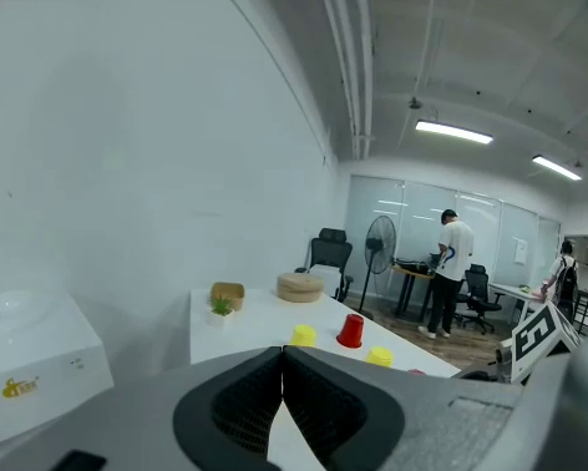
**depth of the point at (141, 141)
In m, please. Reply in plain English.**
The point at (141, 141) lies at roughly 0.45 m from the camera.

**Range to the point at (309, 228)? In m, please. Reply in plain English.**
The point at (309, 228) has a depth from the camera of 2.37 m.

**distance from the point at (280, 208) to the point at (141, 141)? In m, please. Reply in plain English.**
The distance separating the point at (280, 208) and the point at (141, 141) is roughly 1.11 m.

**Estimate, in the real 3D scene, the distance from the point at (441, 340) to the point at (253, 272). In m, please. Reply in plain English.**
Going straight from the point at (441, 340) to the point at (253, 272) covers 2.57 m.

